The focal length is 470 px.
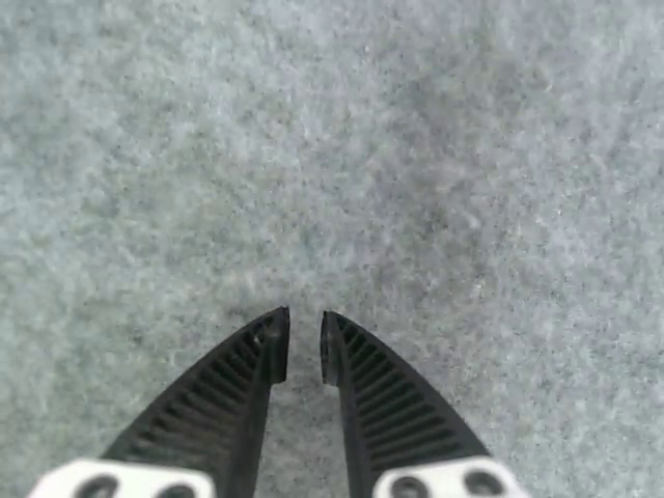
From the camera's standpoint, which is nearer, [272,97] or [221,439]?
[221,439]

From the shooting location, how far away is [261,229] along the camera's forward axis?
132mm

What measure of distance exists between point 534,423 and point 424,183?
0.284ft

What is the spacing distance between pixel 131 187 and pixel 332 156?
56 mm

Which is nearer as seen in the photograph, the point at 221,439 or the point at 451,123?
the point at 221,439

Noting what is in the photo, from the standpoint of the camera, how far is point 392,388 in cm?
10.1

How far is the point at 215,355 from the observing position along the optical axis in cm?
10.6

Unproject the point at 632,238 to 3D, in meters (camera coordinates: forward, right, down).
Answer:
(0.164, 0.102, -0.004)

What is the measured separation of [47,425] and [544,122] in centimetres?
17.0

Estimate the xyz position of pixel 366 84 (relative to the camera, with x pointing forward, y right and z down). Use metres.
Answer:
(0.140, 0.008, -0.050)

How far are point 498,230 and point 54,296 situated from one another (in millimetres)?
129

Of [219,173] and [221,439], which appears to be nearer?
[221,439]

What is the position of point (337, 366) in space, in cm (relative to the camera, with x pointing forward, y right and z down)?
(11.4, -0.1, 2.8)

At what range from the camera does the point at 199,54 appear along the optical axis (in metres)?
0.129

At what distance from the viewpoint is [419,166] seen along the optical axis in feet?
0.473

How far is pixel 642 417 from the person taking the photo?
0.541 ft

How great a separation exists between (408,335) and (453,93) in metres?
0.077

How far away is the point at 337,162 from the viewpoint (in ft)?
0.452

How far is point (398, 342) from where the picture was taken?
0.466 ft

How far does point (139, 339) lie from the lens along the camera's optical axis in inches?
4.87

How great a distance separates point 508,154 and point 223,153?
0.090 m
